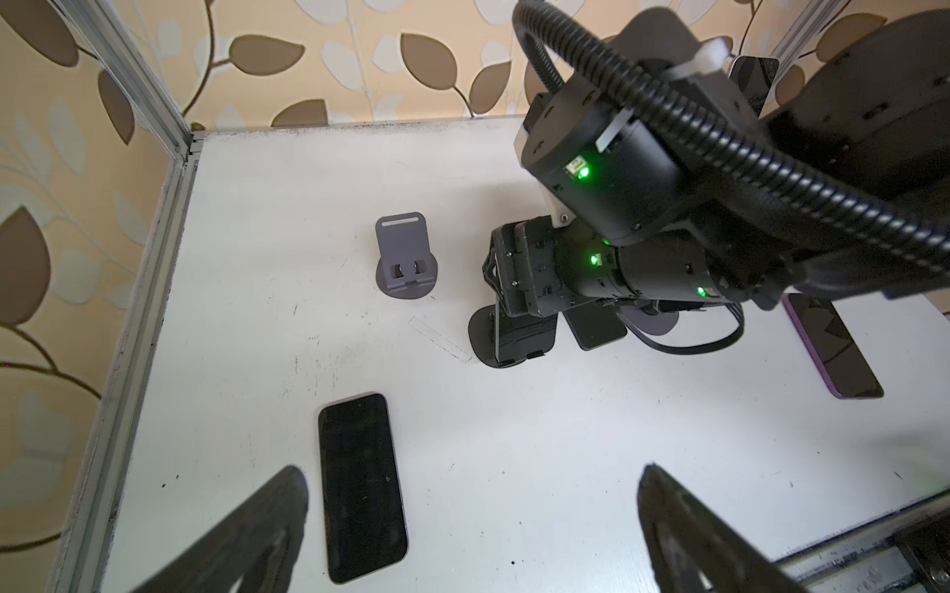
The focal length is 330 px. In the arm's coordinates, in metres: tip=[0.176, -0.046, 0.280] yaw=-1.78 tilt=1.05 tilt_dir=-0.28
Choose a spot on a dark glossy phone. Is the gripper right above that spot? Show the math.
Dark glossy phone: pixel (367, 542)
Going straight down, the gripper lands at: (441, 515)
Error right in the image ≈ -0.066 m
Error up in the image ≈ -0.019 m
Image right, in the arm's axes = (cos(yaw), sin(yaw)) = (cos(-1.78), sin(-1.78)) = (-0.208, -0.978)
Image up, in the arm's axes = (-sin(yaw), cos(yaw)) = (0.978, -0.208)
Move = error right · image right + error up · image up = -0.066 · (-0.208, -0.978) + (-0.019) · (0.978, -0.208) = (-0.005, 0.069) m
New position = tip + move = (0.176, -0.046) + (-0.005, 0.069) = (0.171, 0.023) m
Length of the move = √((-0.005)² + 0.069²) = 0.069 m
Lined up (within 0.02 m)? 0.069 ≥ 0.02, so no
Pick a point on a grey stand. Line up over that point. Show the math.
Grey stand: pixel (407, 268)
Going straight down, the gripper lands at: (441, 515)
Error right in the image ≈ -0.051 m
Error up in the image ≈ 0.237 m
Image right, in the arm's axes = (cos(yaw), sin(yaw)) = (cos(-1.78), sin(-1.78)) = (-0.208, -0.978)
Image up, in the arm's axes = (-sin(yaw), cos(yaw)) = (0.978, -0.208)
Move = error right · image right + error up · image up = -0.051 · (-0.208, -0.978) + 0.237 · (0.978, -0.208) = (0.242, 0.001) m
New position = tip + move = (0.176, -0.046) + (0.242, 0.001) = (0.418, -0.045) m
Length of the move = √(0.242² + 0.001²) = 0.242 m
Lined up already (within 0.02 m)? 0.242 ≥ 0.02, so no
